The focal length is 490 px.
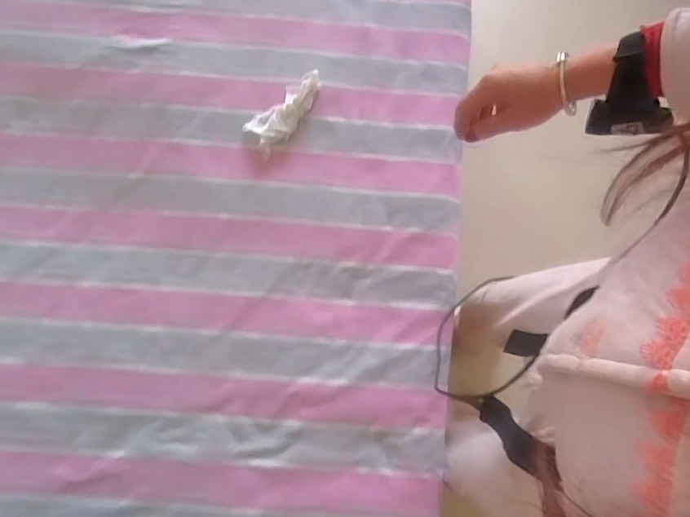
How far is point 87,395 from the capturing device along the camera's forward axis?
0.746 metres

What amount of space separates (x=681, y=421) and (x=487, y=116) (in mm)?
402

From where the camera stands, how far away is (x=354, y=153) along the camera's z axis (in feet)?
2.792

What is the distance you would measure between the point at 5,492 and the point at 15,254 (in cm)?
36.3

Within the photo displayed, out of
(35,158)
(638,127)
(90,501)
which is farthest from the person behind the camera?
(35,158)

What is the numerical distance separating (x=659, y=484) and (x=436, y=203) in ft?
2.252

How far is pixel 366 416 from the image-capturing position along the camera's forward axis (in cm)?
76.3

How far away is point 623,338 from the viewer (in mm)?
211

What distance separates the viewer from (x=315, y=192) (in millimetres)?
834

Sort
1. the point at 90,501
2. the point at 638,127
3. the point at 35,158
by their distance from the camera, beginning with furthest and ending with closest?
1. the point at 35,158
2. the point at 90,501
3. the point at 638,127

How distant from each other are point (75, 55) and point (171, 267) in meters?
0.438

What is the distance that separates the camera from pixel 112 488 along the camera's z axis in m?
0.722

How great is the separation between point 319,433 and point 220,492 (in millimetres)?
167

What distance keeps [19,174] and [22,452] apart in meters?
0.454

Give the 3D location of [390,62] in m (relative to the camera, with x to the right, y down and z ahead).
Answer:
(0.083, -0.361, 0.897)

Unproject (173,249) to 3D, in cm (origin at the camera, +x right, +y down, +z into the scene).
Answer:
(-28.5, -1.6, 80.9)

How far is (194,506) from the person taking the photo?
0.721 meters

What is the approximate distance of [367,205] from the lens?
0.830 metres

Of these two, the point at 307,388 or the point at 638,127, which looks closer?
the point at 638,127

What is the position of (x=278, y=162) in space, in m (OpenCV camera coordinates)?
(-0.114, -0.165, 0.840)

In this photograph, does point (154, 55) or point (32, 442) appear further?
point (154, 55)

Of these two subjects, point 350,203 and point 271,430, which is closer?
point 271,430

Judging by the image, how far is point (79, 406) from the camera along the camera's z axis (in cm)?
74.3
